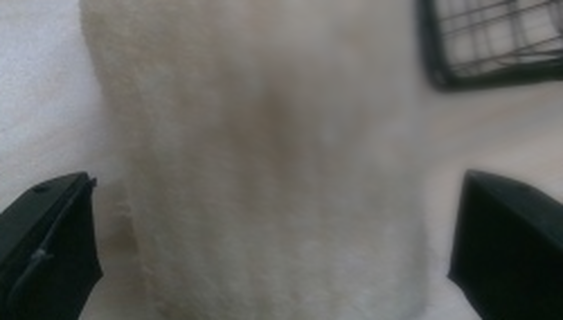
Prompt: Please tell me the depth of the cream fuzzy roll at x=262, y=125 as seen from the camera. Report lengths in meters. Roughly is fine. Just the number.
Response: 0.08

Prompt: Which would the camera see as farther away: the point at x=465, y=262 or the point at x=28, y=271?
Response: point at x=465, y=262

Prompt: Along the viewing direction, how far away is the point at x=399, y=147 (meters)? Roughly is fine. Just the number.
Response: 0.09

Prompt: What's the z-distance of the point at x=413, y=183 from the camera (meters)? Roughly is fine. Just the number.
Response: 0.09

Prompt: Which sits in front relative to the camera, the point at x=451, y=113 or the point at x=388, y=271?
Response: point at x=388, y=271

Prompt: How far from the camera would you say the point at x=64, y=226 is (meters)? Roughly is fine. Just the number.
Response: 0.08

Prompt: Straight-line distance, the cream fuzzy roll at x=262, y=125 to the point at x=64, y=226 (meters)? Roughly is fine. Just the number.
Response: 0.04

